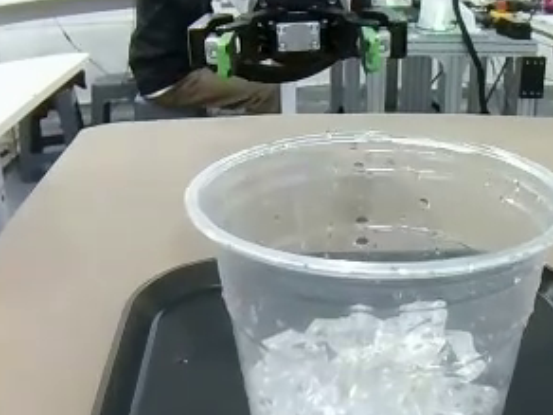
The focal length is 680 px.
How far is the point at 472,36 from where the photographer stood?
7.408 feet

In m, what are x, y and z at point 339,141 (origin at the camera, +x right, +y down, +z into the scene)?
(0.018, -0.020, 0.198)

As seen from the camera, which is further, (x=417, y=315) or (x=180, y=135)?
(x=180, y=135)

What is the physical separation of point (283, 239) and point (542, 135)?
2.008ft

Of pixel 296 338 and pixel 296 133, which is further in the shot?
pixel 296 133

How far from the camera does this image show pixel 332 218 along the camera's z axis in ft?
0.628

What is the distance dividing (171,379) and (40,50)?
371.9 cm

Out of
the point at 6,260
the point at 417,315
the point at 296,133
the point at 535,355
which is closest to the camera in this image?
the point at 417,315

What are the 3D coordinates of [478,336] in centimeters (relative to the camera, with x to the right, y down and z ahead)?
(4.3, 2.7, 13.9)

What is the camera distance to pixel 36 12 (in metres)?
3.433

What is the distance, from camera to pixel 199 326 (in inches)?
14.96

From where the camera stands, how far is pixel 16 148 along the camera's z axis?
3034 mm

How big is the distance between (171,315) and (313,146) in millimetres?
224

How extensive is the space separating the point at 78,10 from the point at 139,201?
3190 millimetres

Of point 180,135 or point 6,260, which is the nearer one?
point 6,260

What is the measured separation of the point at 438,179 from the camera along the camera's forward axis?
0.628 ft

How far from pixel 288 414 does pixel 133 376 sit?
0.198 m

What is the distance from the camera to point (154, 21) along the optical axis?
212.2 cm

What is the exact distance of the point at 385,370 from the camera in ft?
0.455

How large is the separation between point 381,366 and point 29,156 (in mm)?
3120

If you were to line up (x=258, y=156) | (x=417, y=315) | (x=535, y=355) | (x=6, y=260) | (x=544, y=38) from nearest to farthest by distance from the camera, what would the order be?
(x=417, y=315) < (x=258, y=156) < (x=535, y=355) < (x=6, y=260) < (x=544, y=38)

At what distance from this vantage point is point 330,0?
1.683ft

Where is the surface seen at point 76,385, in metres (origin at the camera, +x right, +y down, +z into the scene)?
(-0.106, 0.089, 0.337)
